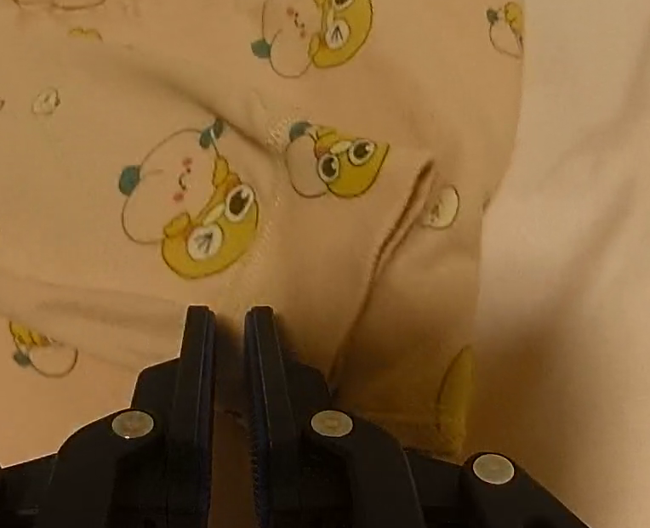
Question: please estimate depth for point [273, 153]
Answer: 13.7 cm.

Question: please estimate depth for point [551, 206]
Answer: 13.5 cm.

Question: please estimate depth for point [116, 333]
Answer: 12.6 cm.

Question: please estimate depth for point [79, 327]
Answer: 12.8 cm.

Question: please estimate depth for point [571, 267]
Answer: 12.7 cm.

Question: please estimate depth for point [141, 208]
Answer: 14.1 cm.

